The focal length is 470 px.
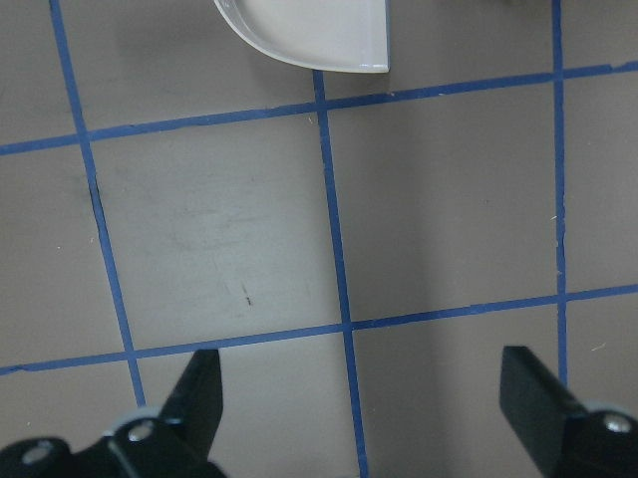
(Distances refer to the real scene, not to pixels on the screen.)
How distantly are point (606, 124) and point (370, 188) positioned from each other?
0.249 meters

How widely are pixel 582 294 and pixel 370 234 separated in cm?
24.7

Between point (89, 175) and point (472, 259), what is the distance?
1.332 feet

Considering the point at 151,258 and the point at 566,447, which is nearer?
the point at 566,447

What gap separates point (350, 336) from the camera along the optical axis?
51.6 centimetres

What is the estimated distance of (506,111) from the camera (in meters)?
0.468

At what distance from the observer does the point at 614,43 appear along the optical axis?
457mm

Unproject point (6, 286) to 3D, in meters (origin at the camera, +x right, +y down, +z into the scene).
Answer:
(-0.339, 0.051, 0.491)

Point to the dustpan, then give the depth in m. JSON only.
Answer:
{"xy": [310, 31], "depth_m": 0.443}

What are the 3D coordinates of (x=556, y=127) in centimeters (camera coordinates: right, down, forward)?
(23.4, -11.2, 47.3)

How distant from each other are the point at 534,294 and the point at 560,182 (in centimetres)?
12.4

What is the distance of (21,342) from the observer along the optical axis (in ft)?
1.658

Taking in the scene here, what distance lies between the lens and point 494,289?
0.509 metres

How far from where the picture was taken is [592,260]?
1.657 ft

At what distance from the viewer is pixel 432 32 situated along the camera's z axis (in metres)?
0.450

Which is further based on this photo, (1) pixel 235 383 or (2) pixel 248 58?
(1) pixel 235 383

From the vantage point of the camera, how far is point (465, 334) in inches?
20.46

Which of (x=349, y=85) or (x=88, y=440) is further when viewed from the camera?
(x=88, y=440)
